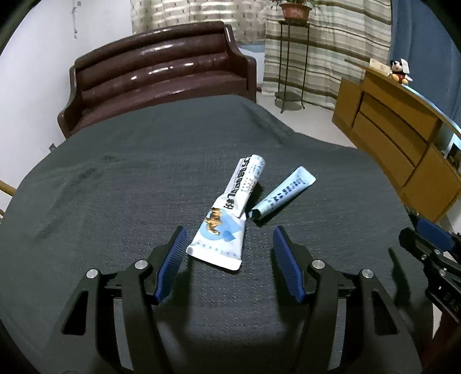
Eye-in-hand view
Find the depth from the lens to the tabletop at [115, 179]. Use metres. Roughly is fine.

around 0.19 m

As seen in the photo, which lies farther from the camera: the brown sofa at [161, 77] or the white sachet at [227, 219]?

the brown sofa

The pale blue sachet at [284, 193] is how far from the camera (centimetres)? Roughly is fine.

around 15 cm

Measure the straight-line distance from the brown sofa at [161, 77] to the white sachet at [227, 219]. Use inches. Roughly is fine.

around 72 in

